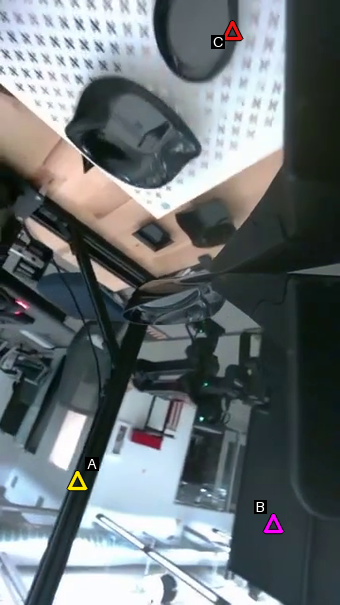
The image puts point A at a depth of 0.552 meters.
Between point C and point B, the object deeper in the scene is point B.
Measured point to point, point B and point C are 2.314 meters apart.
